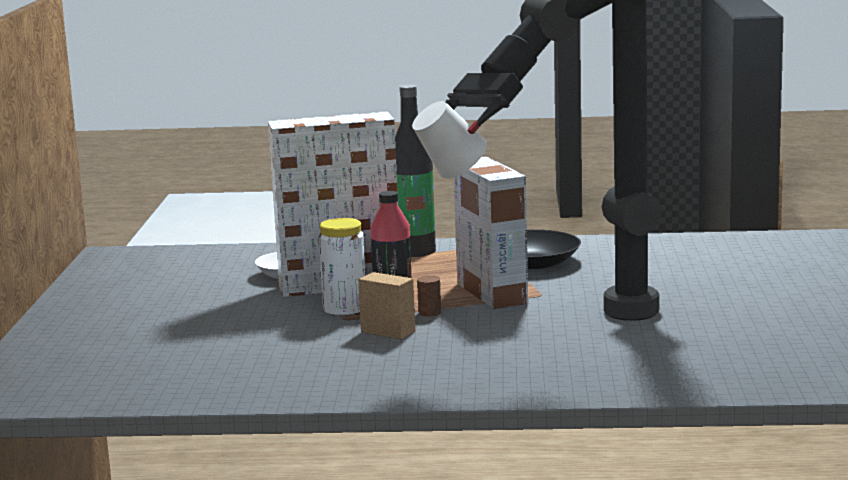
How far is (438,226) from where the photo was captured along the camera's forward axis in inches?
211.45

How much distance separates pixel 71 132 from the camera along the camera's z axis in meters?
2.822

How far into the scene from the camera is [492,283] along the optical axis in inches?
96.16

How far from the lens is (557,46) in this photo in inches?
206.86

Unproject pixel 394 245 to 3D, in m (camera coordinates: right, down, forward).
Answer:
(-0.047, 0.009, 2.469)

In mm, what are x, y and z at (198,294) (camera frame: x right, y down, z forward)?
(-378, 91, 2590)

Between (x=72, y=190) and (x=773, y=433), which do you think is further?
(x=773, y=433)

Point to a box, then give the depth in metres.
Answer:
(492, 234), 2.419 metres

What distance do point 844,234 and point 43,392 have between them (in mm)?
1447

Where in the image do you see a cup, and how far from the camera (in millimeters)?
(448,140), 2193 millimeters

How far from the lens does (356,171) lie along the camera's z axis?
252.2 centimetres

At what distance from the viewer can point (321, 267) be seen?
8.007 ft

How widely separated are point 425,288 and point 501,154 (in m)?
4.013

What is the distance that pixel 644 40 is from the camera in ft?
7.488

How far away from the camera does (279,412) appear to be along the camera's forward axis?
207.8cm

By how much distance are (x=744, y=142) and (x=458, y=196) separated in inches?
46.29

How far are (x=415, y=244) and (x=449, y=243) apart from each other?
0.106 metres

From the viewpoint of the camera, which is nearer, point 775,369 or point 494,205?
point 775,369

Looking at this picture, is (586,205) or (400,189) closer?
(400,189)
